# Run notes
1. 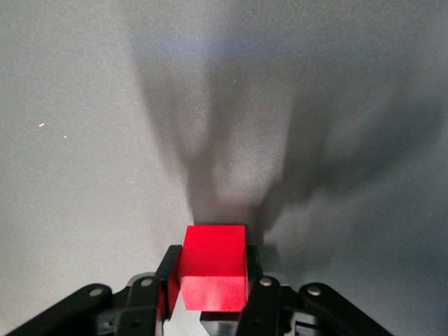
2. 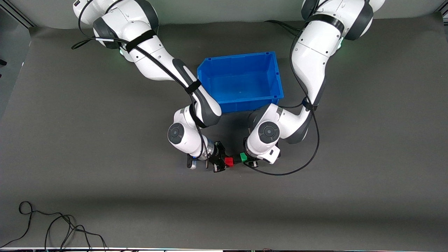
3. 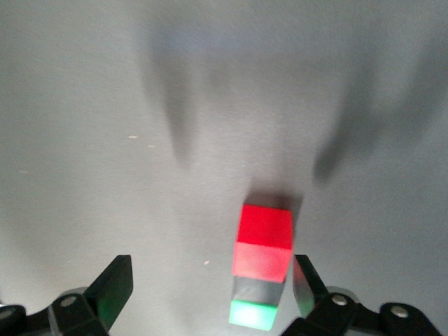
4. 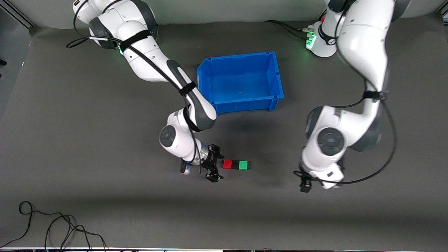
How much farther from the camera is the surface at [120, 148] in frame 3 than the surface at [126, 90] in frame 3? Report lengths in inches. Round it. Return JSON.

{"value_in": 1}

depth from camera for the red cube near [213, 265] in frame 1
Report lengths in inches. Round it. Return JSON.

{"value_in": 6}

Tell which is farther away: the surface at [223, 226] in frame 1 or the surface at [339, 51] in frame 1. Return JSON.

{"value": "surface at [223, 226] in frame 1"}

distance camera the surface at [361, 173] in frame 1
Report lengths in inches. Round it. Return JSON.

{"value_in": 5}

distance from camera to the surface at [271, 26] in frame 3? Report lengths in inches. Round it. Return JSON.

{"value_in": 5}

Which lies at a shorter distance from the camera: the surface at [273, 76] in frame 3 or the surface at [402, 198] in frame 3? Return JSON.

{"value": "surface at [273, 76] in frame 3"}

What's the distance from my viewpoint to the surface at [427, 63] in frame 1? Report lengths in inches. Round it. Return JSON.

{"value_in": 4}

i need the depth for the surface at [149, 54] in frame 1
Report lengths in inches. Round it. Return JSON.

{"value_in": 5}

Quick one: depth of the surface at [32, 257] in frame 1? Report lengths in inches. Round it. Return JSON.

{"value_in": 9}

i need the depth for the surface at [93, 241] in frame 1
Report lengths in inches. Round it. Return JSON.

{"value_in": 8}

